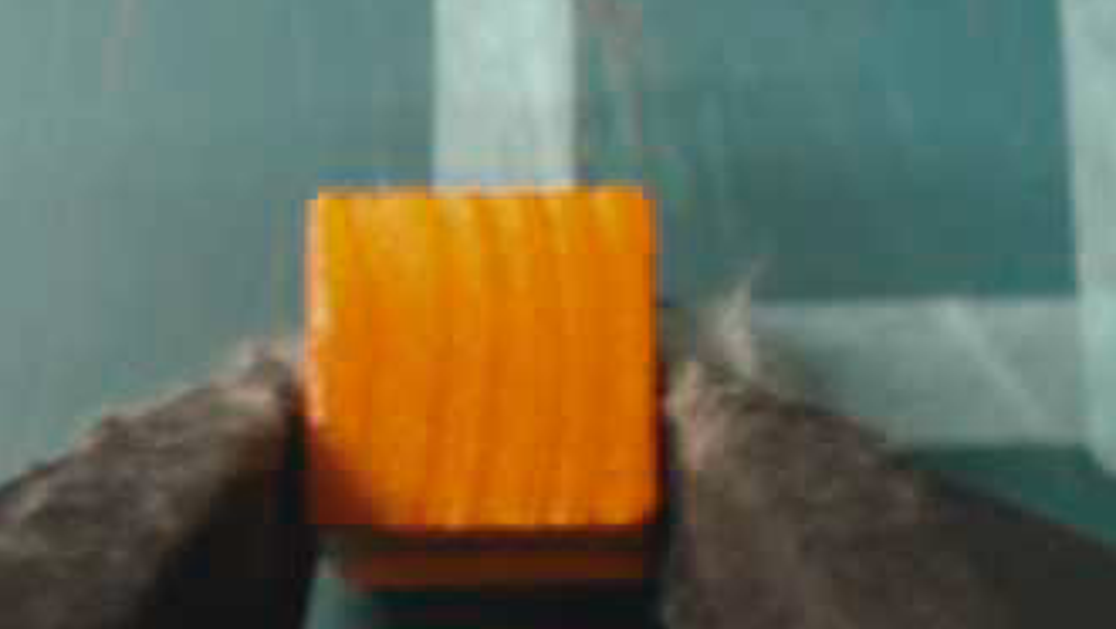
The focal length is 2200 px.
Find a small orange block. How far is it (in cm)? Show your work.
Pixel: (478, 393)
Edge pixels: (306, 385), (654, 385)
Size in the image = 654 - 306 = 348 px
True size ≈ 2.3 cm
Distance = focal length * true size / size in the image = 2200 * 2.3 / 348 = 14.5 cm
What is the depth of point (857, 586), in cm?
10.7
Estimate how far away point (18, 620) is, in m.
0.10
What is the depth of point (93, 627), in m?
0.10
